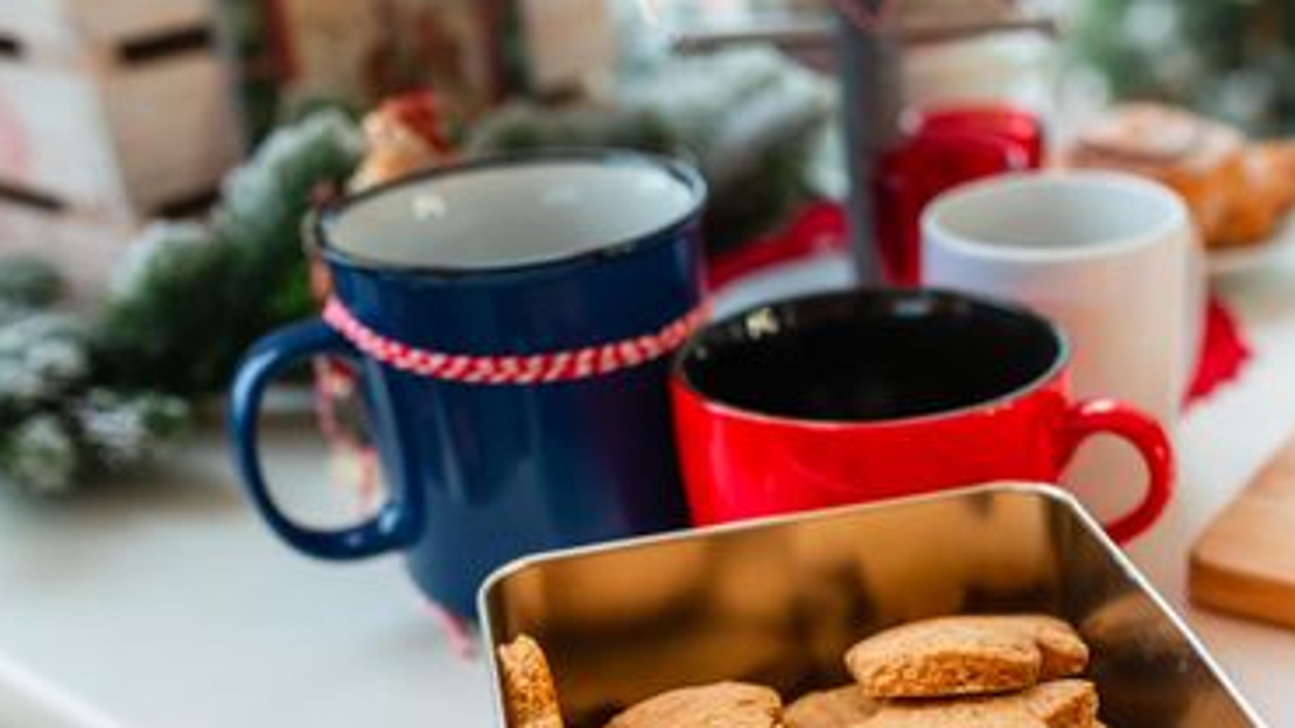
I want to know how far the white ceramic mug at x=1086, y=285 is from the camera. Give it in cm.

77.5 cm

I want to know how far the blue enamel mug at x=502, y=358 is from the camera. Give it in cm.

72.4 cm

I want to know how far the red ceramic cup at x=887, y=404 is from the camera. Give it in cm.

76.5 cm

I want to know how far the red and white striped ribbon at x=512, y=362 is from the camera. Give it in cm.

72.5 cm

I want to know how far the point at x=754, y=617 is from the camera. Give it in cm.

67.8 cm

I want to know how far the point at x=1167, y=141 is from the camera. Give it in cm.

99.4 cm

